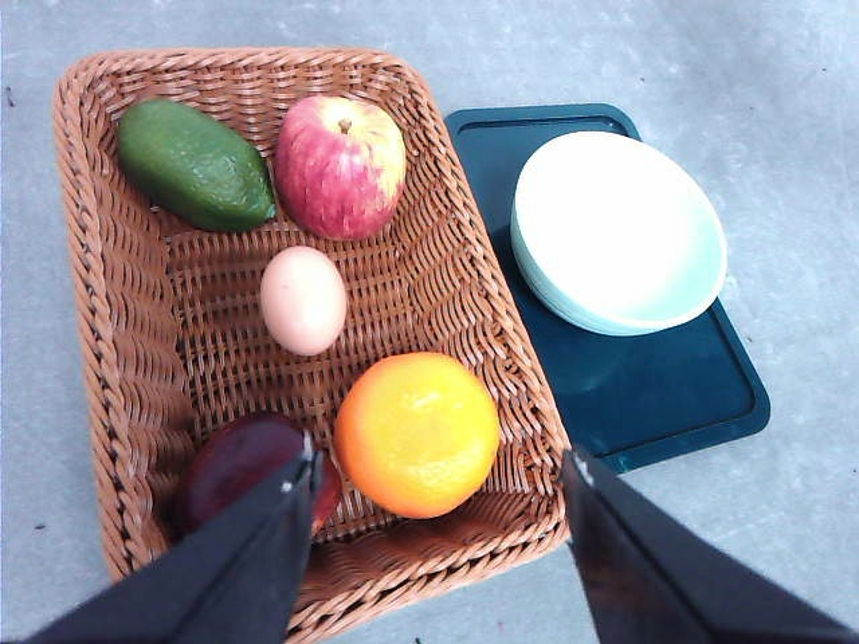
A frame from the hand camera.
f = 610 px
If a printed copy of the photo were rotated by 180 degrees once, where would the avocado be, right or left?
right
If air were blown at the avocado from the photo's middle outward, which way would the avocado be pushed, right or left?
left
If told to leave out the wider object, which of the bowl at (619, 238) or the egg at (302, 291) would you keep?
the egg
Does the bowl at (619, 238) fall inside the right half of the frame?
yes
When packing a bag, which of the bowl at (619, 238) or the apple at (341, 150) is the less bulky item to fit in?
the apple
Turn this picture through a full turn: is the wicker basket at (183, 358) then on the right or left of it?
left
